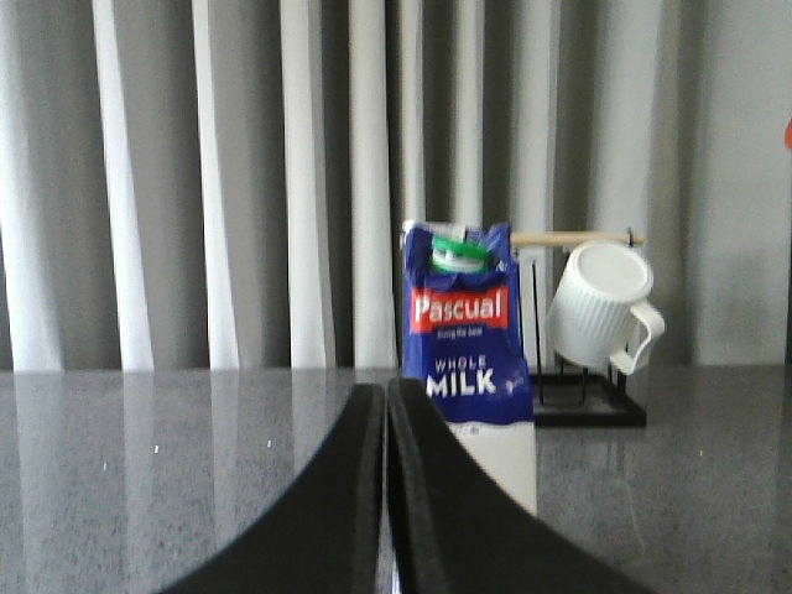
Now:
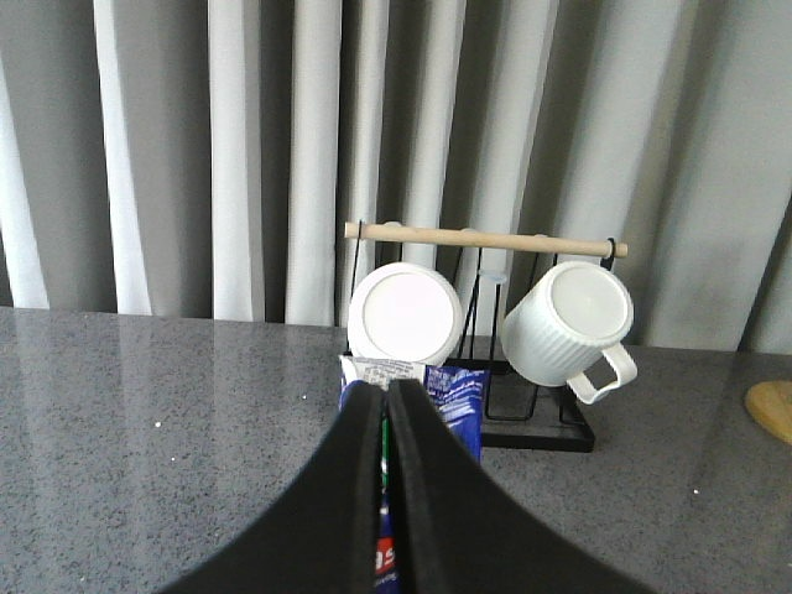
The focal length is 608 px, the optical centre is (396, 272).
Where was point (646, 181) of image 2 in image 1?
[661, 211]
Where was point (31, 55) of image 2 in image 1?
[151, 157]
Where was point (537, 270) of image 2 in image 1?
hidden
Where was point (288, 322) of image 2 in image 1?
[358, 367]
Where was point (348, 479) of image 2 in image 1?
on the gripper
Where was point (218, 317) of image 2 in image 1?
[295, 364]
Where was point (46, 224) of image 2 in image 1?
[155, 292]
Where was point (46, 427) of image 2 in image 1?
[159, 429]
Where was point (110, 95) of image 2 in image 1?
[210, 181]
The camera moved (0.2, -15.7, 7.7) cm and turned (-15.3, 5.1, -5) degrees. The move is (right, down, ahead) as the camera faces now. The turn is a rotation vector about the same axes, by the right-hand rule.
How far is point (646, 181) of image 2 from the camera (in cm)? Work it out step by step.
In image 1: (661, 211)
Lens distortion: small
Corrected for the turn = (661, 211) rotated by (15.3, -5.1, 5) degrees = (624, 66)
Parallax in y = 66 - 181 = -115 px
Pixels from centre = 66 - 272 = -206 px
Depth = (focal length * move down - pixels from centre * move ahead) / parallax = (608 * (-15.7) - (-206) * 7.7) / (-115) = (-9545.6 - (-1586.2)) / (-115) = -7959.4 / (-115) = 69.2 cm
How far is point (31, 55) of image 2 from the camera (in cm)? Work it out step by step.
In image 1: (151, 157)
Lens distortion: small
Corrected for the turn = (151, 157) rotated by (15.3, -5.1, 5) degrees = (77, -62)
Parallax in y = -62 - 55 = -117 px
Pixels from centre = -62 - 272 = -334 px
Depth = (focal length * move down - pixels from centre * move ahead) / parallax = (608 * (-15.7) - (-334) * 7.7) / (-117) = (-9545.6 - (-2571.8)) / (-117) = -6973.8 / (-117) = 59.6 cm
